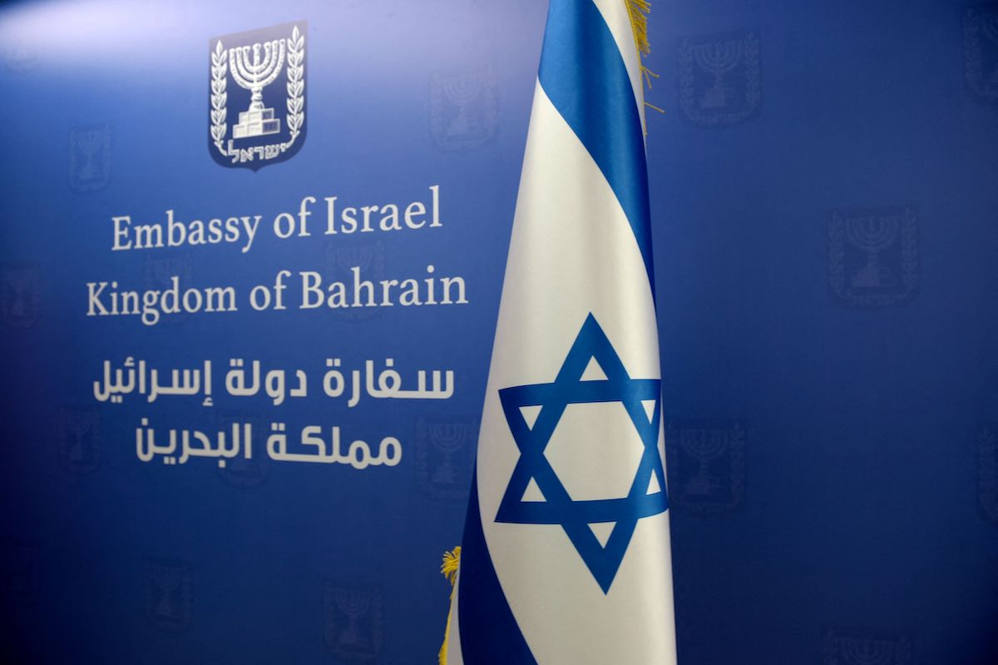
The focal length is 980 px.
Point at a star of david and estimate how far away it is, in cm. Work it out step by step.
Position in the image: (550, 479)
Endpoints: (588, 315), (604, 591)
Span in the image = √((604 - 588)² + (591 - 315)²) = 276 px
True span ≈ 34.0 cm
Depth = focal length × true span / span in the image = 980 × 34.0 / 276 = 120.7 cm
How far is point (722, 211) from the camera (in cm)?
154.3
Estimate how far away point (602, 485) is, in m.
1.194
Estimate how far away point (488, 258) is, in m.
1.665
